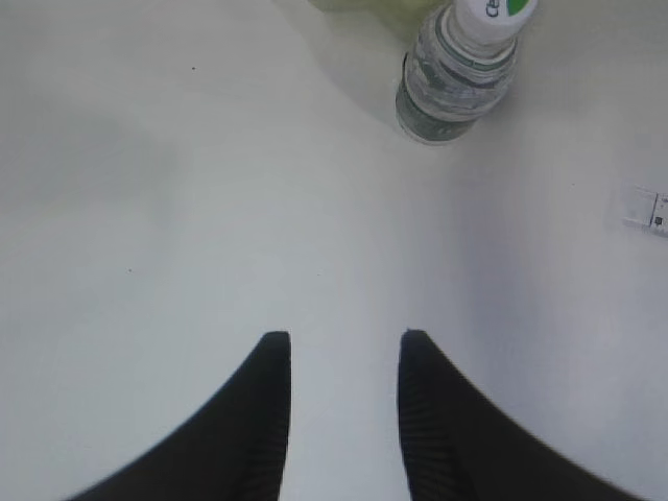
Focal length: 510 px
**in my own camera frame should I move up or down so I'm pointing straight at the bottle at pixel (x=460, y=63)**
up

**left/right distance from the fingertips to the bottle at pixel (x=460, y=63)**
right: 0.058 m

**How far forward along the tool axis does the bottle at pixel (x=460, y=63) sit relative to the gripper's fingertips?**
0.166 m

